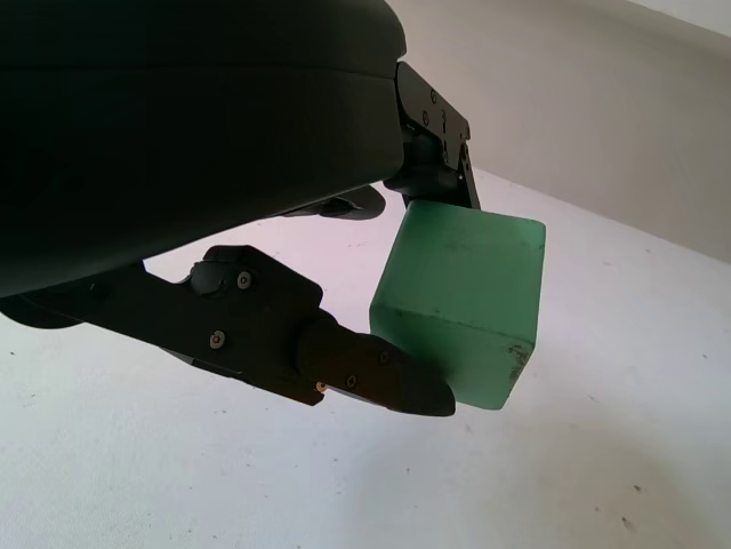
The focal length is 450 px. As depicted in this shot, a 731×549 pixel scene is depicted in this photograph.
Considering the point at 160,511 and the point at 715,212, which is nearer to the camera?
the point at 160,511

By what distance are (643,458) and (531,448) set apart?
0.207 feet

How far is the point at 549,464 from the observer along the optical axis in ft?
0.676

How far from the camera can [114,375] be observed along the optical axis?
0.183 meters

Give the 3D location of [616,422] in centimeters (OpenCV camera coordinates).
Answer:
(13.6, 8.2, 23.9)

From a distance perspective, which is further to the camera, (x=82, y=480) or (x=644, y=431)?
(x=644, y=431)

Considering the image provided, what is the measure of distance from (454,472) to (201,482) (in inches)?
4.04

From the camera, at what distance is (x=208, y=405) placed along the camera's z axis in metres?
0.186

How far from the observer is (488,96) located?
0.490 m

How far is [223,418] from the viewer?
0.183 metres

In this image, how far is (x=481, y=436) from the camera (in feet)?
0.697

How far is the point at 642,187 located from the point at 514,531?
418 millimetres

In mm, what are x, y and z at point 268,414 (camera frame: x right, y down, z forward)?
(-41, 62, 191)

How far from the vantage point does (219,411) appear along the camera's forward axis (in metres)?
0.186

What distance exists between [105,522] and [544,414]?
19.9 centimetres

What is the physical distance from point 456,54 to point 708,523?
44.4 cm

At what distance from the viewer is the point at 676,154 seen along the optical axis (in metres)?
0.438

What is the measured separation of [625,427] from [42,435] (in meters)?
0.267

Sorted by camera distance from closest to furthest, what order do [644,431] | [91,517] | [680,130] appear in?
[91,517]
[644,431]
[680,130]

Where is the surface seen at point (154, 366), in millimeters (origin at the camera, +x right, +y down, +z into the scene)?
(-91, 42, 194)

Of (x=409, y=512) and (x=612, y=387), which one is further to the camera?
(x=612, y=387)

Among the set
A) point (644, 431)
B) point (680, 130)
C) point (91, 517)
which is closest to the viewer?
point (91, 517)

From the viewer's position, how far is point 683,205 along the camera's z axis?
1.507ft
